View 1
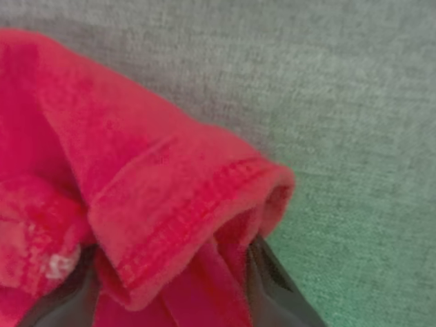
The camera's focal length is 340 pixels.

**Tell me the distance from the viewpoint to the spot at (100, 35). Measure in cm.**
Estimated at 9.2 cm.

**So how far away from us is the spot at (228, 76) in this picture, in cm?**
Depth: 9.4 cm.

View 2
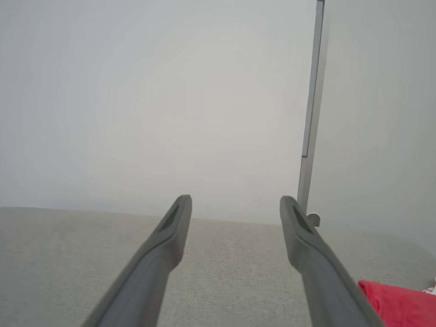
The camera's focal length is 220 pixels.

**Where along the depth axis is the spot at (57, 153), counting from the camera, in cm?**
Roughly 73.8 cm from the viewpoint.

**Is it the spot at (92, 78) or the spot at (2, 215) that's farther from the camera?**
That's the spot at (92, 78).

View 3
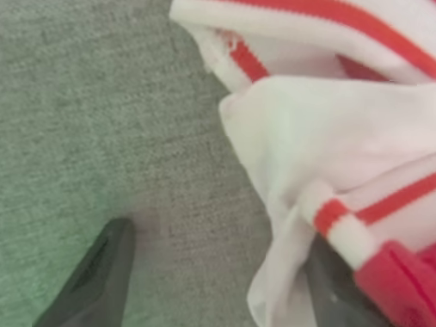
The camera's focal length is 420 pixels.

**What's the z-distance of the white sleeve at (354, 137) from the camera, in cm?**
The white sleeve at (354, 137) sits about 8.8 cm away.

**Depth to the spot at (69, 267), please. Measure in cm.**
The camera is 9.5 cm from the spot at (69, 267).

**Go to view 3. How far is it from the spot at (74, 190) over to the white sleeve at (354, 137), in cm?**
Roughly 6.1 cm in a straight line.

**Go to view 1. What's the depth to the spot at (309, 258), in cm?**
It's about 9.7 cm away.

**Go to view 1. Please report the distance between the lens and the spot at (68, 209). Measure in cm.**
7.6 cm from the camera.

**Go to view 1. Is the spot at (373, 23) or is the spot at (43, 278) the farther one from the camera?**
The spot at (373, 23) is deeper.

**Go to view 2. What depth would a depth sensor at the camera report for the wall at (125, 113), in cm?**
Close to 65.4 cm.

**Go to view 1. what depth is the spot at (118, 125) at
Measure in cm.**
I'd say 7.5 cm.

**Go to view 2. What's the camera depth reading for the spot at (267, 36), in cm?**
Somewhere near 53.4 cm.

